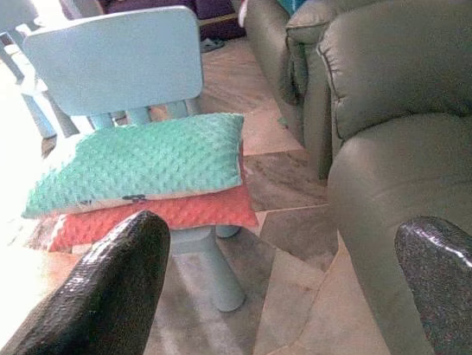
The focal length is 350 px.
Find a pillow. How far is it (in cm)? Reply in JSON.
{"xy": [113, 166], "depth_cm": 71.8}
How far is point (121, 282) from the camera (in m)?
0.071
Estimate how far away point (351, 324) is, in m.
0.904
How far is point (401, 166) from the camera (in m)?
0.596
